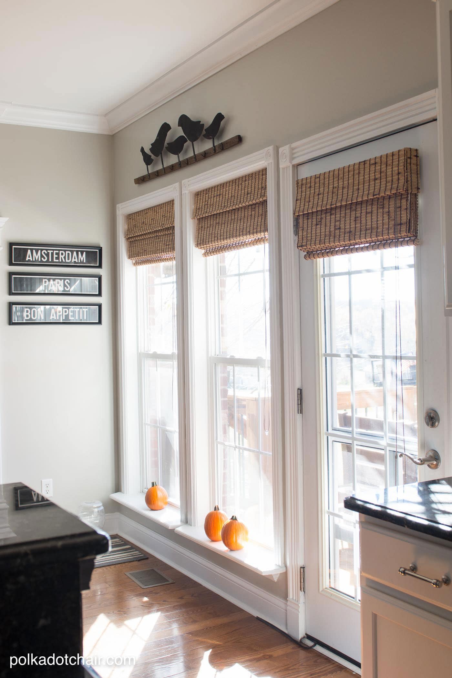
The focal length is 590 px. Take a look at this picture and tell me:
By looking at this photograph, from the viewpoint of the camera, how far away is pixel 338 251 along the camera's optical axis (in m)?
2.36

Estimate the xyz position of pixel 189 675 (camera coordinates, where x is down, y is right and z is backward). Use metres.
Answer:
(1.35, -0.15, -2.36)

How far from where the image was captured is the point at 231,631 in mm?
2711

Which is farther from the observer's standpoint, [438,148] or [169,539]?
[169,539]

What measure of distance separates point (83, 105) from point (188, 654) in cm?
330

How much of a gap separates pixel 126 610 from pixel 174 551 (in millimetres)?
642

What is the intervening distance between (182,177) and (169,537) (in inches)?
86.3

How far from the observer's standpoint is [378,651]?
5.07ft

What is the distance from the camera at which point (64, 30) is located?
2.83 meters

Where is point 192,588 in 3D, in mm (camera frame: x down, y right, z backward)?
(1370, -182, -3227)

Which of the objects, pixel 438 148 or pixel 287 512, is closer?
pixel 438 148

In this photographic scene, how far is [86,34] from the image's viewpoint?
288 cm

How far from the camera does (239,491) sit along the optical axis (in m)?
3.16

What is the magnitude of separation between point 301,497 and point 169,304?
168 cm

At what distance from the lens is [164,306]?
3863 millimetres

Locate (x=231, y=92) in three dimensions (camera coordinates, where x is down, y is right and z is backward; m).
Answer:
(-1.26, 0.03, -3.00)

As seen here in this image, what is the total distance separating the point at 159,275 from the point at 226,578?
1.95 metres

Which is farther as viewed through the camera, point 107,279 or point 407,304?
point 107,279

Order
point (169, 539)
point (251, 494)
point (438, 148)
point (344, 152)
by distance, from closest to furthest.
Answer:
1. point (438, 148)
2. point (344, 152)
3. point (251, 494)
4. point (169, 539)

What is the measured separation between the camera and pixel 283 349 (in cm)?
268

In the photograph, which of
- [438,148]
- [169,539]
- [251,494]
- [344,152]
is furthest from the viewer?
[169,539]

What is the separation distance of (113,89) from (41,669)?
11.2ft

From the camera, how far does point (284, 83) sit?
2.66 meters
